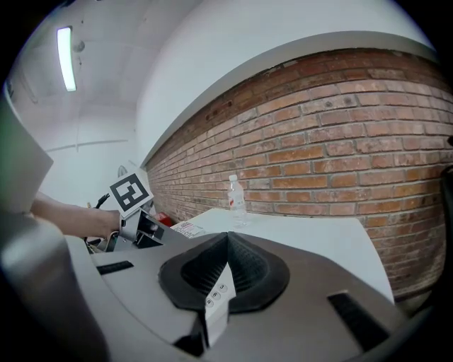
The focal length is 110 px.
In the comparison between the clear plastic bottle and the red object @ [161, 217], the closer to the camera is the clear plastic bottle.
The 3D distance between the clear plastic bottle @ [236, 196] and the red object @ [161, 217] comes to 133.1cm.
